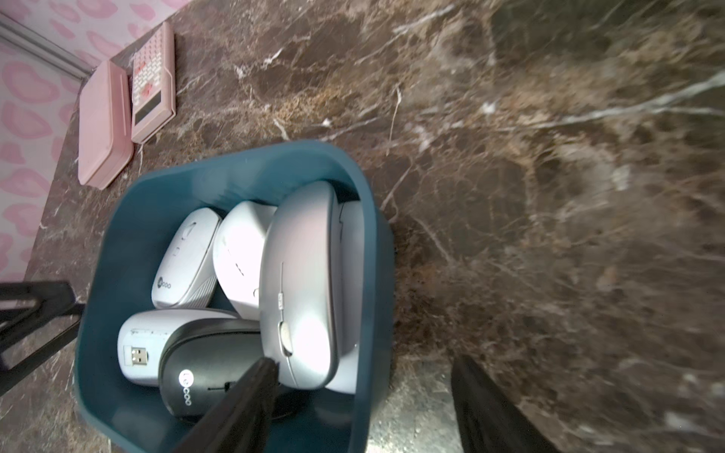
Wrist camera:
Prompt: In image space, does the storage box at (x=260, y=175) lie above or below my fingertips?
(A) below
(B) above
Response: (B)

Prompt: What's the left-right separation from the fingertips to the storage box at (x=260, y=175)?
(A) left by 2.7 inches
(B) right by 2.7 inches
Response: (A)

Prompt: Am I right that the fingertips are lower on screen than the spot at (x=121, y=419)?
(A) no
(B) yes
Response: (A)

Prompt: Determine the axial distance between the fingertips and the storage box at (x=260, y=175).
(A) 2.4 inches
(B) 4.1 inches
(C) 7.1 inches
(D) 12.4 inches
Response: (B)

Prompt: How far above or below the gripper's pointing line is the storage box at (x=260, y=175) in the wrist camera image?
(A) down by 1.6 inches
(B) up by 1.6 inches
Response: (B)

